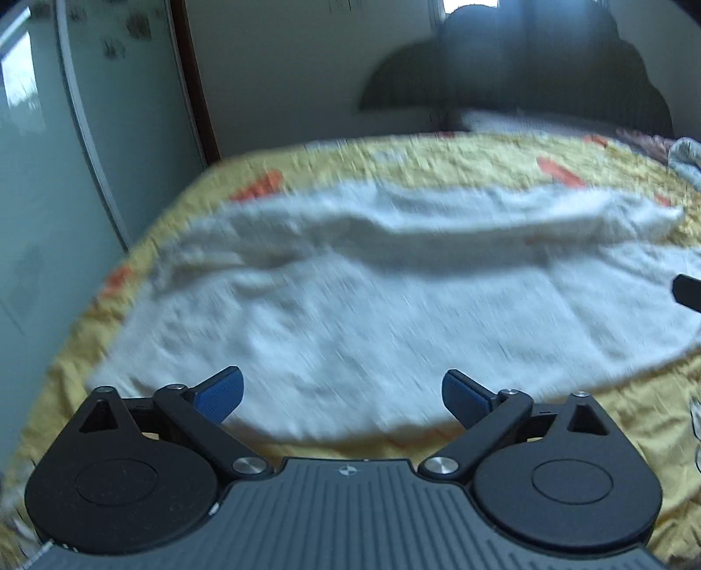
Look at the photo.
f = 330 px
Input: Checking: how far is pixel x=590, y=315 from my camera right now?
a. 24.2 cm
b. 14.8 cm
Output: a. 24.2 cm
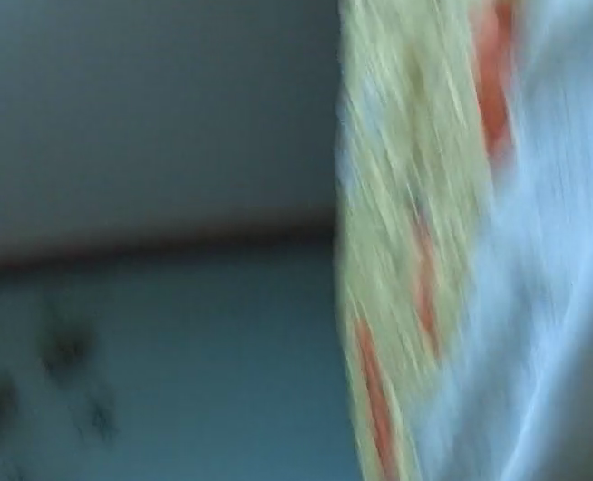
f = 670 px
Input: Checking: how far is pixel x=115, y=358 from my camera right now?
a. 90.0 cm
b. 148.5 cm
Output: b. 148.5 cm
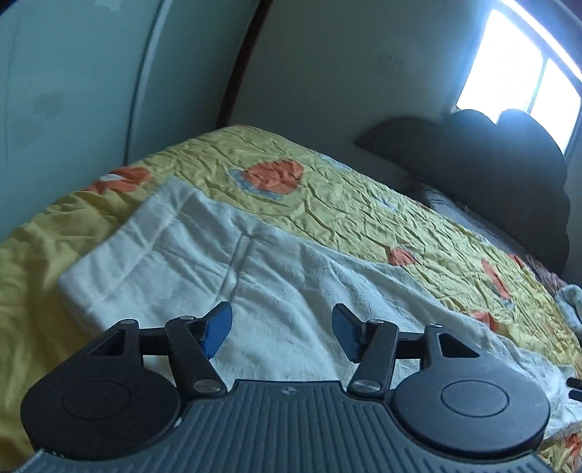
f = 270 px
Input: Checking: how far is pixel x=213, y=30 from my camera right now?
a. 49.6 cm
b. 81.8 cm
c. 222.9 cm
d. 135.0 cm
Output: b. 81.8 cm
